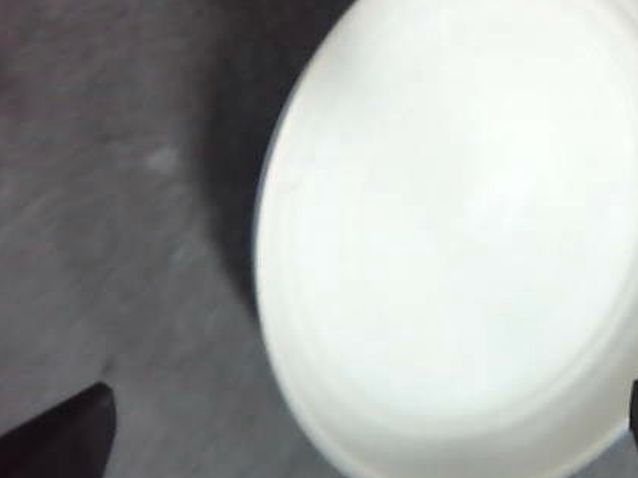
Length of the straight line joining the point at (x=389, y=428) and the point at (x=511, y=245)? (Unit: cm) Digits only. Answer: 8.2
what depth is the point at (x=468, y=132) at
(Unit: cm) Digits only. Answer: 24.2
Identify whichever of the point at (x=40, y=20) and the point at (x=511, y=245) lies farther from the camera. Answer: point at (x=511, y=245)
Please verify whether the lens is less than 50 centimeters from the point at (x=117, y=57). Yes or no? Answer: Yes.
